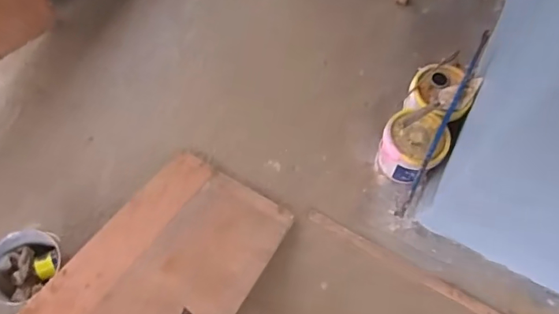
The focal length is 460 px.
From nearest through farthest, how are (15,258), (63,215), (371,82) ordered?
1. (15,258)
2. (63,215)
3. (371,82)

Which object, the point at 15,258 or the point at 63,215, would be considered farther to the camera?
the point at 63,215

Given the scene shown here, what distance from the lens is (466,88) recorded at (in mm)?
1525

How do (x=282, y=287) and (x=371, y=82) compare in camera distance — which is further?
(x=371, y=82)

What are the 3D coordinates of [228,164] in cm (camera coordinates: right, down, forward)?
(-17.8, 2.5, 159.3)

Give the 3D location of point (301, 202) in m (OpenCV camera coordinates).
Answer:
(0.073, 0.149, 1.502)

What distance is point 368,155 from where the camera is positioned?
1.602 m

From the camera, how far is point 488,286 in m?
1.441

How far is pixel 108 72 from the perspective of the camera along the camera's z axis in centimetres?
179.4

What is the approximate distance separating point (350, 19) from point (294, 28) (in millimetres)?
235

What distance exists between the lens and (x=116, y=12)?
6.122 ft

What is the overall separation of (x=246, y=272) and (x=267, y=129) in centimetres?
56.6

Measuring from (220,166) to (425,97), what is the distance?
2.368 feet

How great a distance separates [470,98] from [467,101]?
0.018m

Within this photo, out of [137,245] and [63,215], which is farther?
[63,215]

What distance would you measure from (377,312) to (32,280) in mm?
1016

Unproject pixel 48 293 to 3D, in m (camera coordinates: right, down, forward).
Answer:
(-0.598, 0.354, 1.182)

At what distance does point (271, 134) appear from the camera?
1.677 metres

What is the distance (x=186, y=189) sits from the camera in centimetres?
151.4

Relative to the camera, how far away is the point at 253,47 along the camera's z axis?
1.850 meters

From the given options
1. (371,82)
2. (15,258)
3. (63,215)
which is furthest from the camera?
(371,82)

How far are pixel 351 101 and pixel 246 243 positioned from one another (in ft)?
2.143

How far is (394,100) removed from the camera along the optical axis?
1.703 meters
